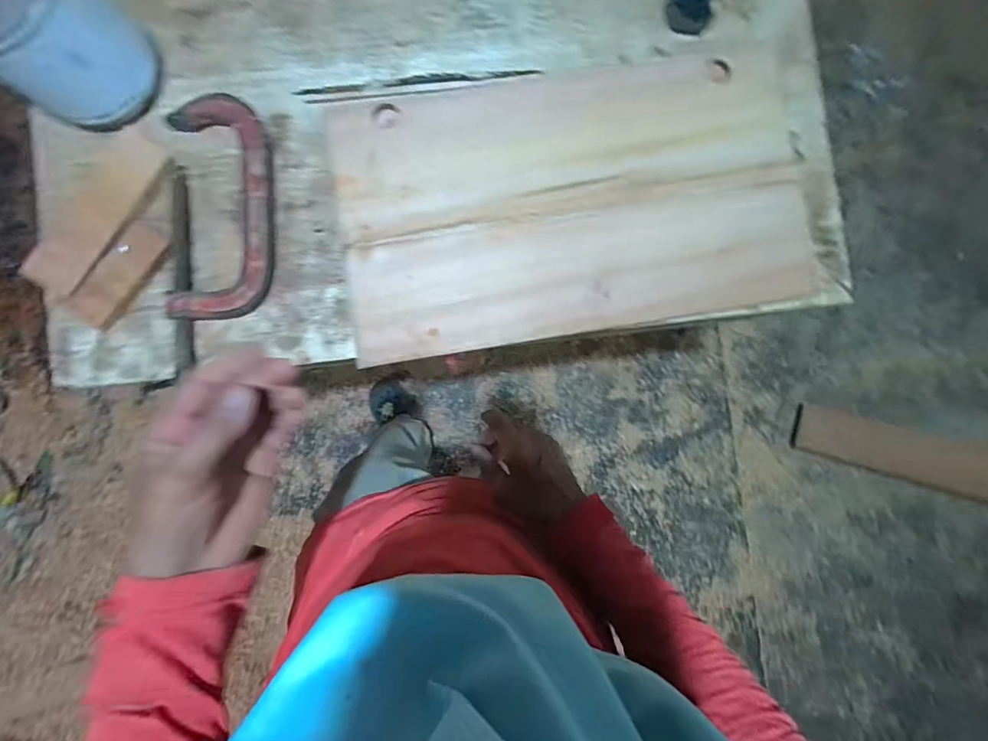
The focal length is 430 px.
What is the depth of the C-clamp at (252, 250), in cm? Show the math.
Edges: (195, 97), (193, 364)
Physical span ≈ 34.2 cm
Span in the image = √((195 - 193)² + (364 - 97)²) = 267 px
Distance = focal length · physical span / span in the image = 430 · 34.2 / 267 = 55.1 cm
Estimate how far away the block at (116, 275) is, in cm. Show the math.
Edges: (161, 231), (82, 320)
Physical span ≈ 15.0 cm
Span in the image = √((161 - 82)² + (320 - 231)²) = 119 px
Distance = focal length · physical span / span in the image = 430 · 15.0 / 119 = 54.2 cm
